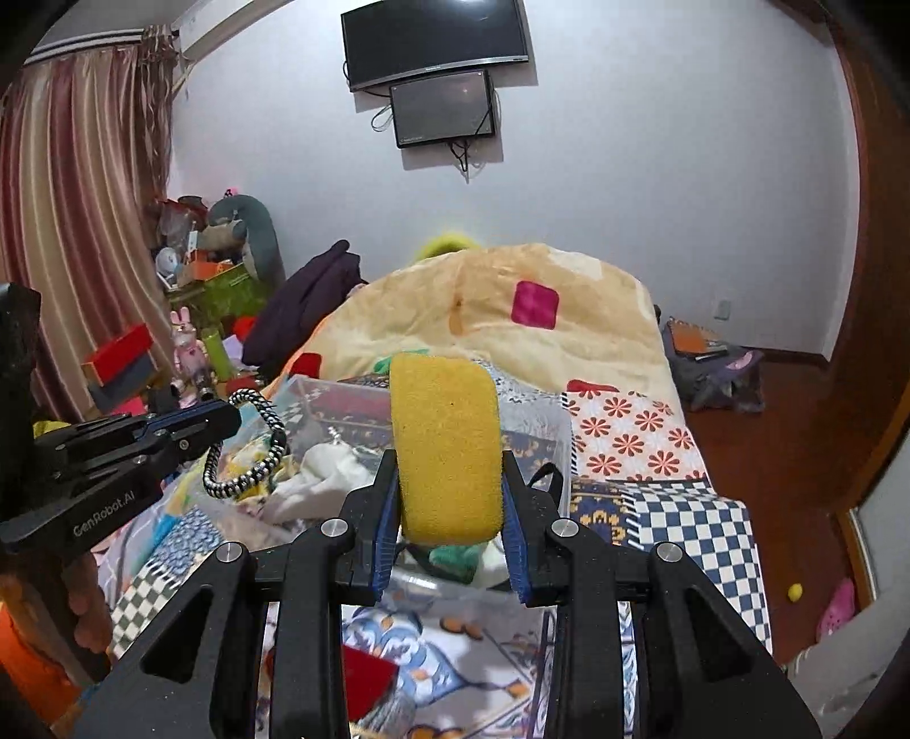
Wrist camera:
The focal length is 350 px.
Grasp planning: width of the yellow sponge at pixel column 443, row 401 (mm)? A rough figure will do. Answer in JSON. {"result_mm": 32}
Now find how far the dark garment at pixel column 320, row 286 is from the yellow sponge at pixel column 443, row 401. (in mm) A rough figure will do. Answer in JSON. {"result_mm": 838}
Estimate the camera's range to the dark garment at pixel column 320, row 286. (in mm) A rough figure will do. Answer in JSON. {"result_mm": 846}
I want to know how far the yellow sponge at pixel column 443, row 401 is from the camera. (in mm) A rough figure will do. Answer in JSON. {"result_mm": 110}
